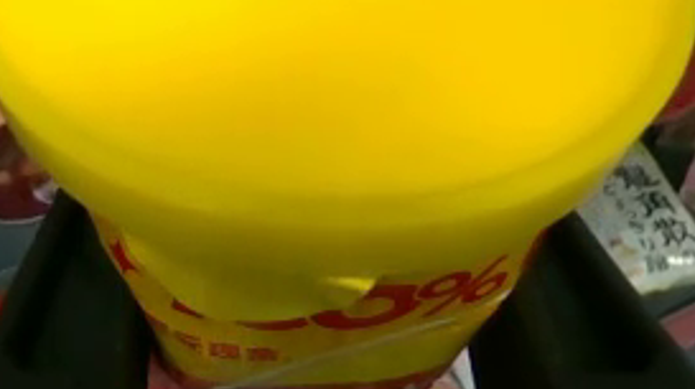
Can you tell how far the spot at pixel (138,39) is from the camera? Answer in centimetres. Just the number.
Answer:
5.7
Can you tell how far the yellow lid seen at (327,11) is from the camera? Answer in centimetres. Just the number.
Answer:
6.0
Can you tell how far the spot at pixel (245,283) is from the camera? Answer in centimetres. Just the number.
Answer:
6.5
Can you tell how far the spot at pixel (260,357) is from the camera? Answer in centimetres. Just the number.
Answer:
7.9
Can you tell how far the spot at pixel (182,24) is from the camera? Answer in centimetres. Just the number.
Answer:
5.8
Can you tell how far the spot at pixel (260,316) is from the camera? Answer in centimetres. Just the number.
Answer:
7.1
